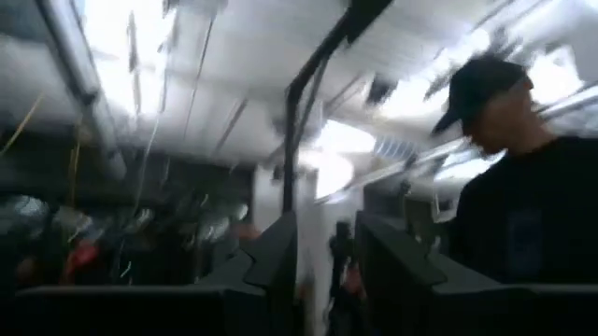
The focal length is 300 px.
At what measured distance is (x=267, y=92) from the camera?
303.9 centimetres

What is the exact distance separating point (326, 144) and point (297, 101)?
3.243 metres

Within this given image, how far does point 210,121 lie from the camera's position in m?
3.625

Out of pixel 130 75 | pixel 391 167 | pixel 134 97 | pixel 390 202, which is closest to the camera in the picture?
pixel 130 75

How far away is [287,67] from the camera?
2693 millimetres

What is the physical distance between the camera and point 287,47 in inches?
97.09

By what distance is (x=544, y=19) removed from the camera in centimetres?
238.0

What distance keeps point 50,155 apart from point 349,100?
11.755ft

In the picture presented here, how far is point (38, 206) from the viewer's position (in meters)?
3.235

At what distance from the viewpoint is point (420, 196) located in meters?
5.016

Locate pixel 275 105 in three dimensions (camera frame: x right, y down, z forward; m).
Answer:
(-0.276, -0.697, 3.236)

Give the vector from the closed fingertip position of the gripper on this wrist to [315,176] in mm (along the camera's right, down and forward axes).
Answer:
(210, 69, 4559)

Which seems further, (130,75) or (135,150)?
(135,150)

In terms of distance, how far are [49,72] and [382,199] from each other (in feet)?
14.494

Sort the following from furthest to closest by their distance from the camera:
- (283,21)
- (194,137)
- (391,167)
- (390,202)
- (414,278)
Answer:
1. (390,202)
2. (391,167)
3. (194,137)
4. (283,21)
5. (414,278)

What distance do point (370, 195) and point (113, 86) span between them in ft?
12.282

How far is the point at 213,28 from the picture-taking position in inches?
92.10

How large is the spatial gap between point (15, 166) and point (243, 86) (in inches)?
109.56

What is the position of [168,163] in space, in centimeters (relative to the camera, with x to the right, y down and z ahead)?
(-191.2, -10.6, 436.0)

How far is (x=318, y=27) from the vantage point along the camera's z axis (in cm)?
225.2

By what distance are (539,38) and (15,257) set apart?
5215mm

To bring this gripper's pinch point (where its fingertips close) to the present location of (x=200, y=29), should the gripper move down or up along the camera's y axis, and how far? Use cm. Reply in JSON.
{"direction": "up", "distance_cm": 114.2}

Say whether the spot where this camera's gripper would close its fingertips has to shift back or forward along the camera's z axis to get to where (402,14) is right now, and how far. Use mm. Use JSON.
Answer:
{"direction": "forward", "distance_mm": 2258}

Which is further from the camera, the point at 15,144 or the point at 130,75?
the point at 15,144

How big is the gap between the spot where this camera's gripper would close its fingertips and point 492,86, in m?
0.515

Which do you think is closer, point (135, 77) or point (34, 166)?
point (135, 77)

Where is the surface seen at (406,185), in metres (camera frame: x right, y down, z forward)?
(1.754, 0.234, 5.012)
